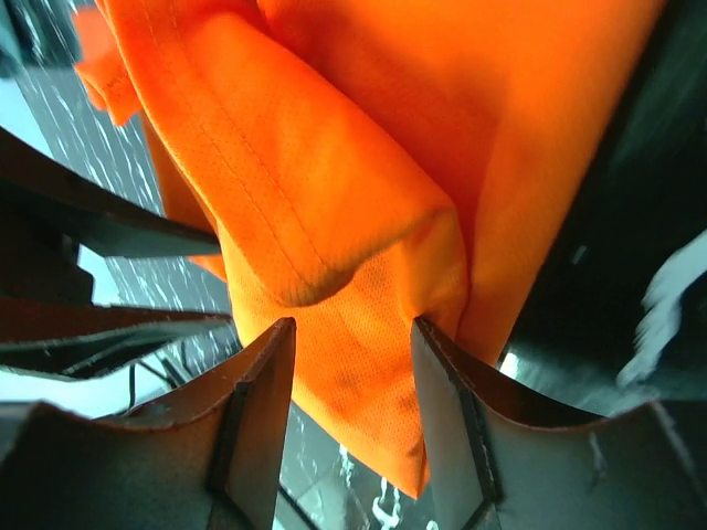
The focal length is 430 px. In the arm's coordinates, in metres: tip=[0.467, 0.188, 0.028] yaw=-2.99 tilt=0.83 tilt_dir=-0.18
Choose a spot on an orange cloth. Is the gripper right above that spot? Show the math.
Orange cloth: at (381, 157)
Spot straight below the gripper: (355, 323)
Error right in the picture ≈ 0.011 m
Error up in the picture ≈ 0.064 m
Picture right, in the arm's axes = (cos(yaw), sin(yaw)) = (cos(-2.99), sin(-2.99)) = (-0.989, -0.151)
Picture up, in the arm's axes = (-sin(yaw), cos(yaw)) = (0.151, -0.989)
Move = error right · picture right + error up · picture up = 0.011 · (-0.989, -0.151) + 0.064 · (0.151, -0.989) = (-0.001, -0.065) m
Target = tip + move = (0.467, 0.188) + (-0.001, -0.065) = (0.466, 0.123) m
Length of the move = √((-0.001)² + (-0.065)²) = 0.065 m
Lined up (within 0.02 m)? 0.065 ≥ 0.02, so no
